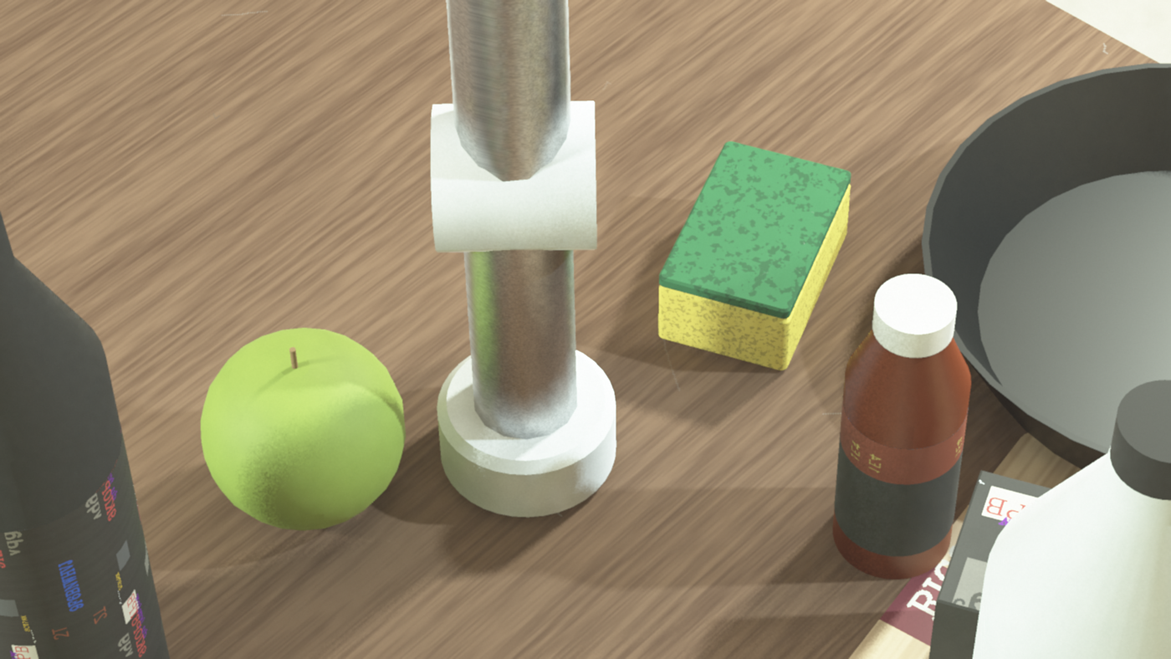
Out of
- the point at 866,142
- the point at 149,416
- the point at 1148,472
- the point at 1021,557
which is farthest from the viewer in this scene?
the point at 866,142

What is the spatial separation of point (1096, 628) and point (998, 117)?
1.564 ft

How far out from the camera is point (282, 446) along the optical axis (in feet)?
3.600

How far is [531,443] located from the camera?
113.3 cm

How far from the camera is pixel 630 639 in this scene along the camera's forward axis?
3.645 feet

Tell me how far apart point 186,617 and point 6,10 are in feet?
1.255

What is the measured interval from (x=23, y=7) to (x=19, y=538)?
1.539 ft

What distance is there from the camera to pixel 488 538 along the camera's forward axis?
1.146 meters

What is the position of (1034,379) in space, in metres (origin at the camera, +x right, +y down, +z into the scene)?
(0.189, 0.021, 1.193)

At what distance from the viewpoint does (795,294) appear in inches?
46.46

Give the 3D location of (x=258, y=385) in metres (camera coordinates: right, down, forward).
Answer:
(-0.128, 0.022, 1.105)

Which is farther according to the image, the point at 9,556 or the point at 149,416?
the point at 149,416

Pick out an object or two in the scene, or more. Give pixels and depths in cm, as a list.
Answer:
- sponge [754,255]: 119.5 cm

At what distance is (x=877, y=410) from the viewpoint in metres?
1.060

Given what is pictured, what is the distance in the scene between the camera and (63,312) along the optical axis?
945 mm

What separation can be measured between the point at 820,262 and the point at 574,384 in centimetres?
14.0

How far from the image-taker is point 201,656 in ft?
3.637

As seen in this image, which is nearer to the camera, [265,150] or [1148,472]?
[1148,472]
